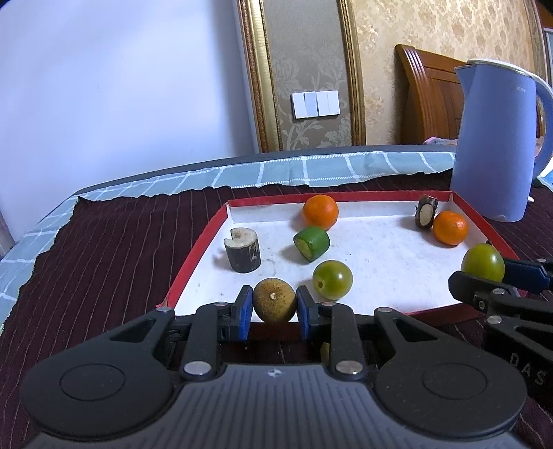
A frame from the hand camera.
Would a robot be mistaken if it reported that the green fruit at x=333, y=278 appears right of the blue kettle at x=486, y=180 in the camera image? Format: JSON
Answer:
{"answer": "yes"}
To widen the gap between the green fruit at x=333, y=278 and the blue kettle at x=486, y=180 by moving only the green fruit at x=333, y=278, should it be shoved right or left in the image? Format: JSON
Answer:
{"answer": "left"}
Which vertical rule-of-thirds line is the dark striped cloth at x=112, y=264 farther from: right or left? Format: JSON
Answer:
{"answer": "right"}
